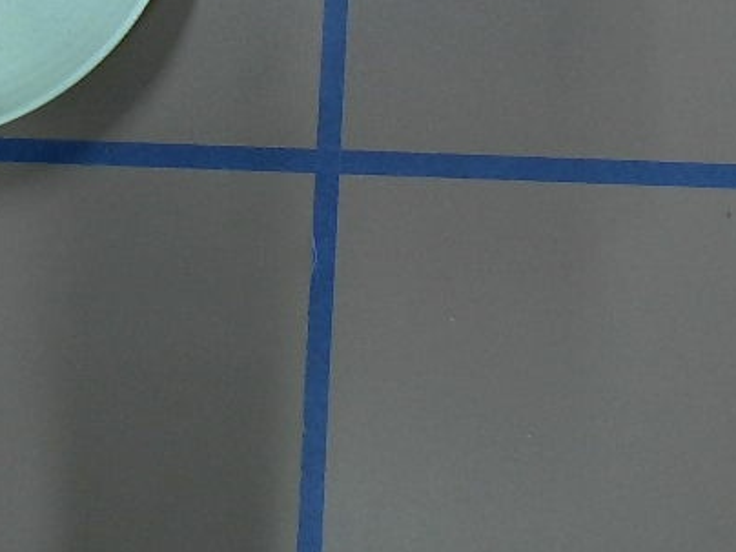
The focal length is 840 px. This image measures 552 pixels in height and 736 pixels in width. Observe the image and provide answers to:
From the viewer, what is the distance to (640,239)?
14.12 inches

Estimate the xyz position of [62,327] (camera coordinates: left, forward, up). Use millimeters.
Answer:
(129, 359, -21)

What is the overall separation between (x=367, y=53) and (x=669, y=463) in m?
0.22

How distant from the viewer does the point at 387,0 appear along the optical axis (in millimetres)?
355

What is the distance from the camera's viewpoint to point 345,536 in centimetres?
36.3

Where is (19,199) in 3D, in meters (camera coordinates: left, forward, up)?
(0.149, 0.358, 0.033)

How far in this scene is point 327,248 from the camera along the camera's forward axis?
359 millimetres

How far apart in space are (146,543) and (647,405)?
0.22 m

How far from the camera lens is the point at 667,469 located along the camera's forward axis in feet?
1.19

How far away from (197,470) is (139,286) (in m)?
0.08

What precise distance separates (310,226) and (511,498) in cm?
14.3

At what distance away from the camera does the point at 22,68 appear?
0.34 metres

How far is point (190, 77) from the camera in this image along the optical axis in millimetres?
355

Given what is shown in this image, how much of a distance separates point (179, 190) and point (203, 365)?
7.5 cm

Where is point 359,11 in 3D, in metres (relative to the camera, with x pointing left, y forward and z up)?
(0.004, 0.355, 0.114)

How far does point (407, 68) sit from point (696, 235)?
0.14m

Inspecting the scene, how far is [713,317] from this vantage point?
1.181 ft

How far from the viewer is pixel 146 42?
35.5 centimetres
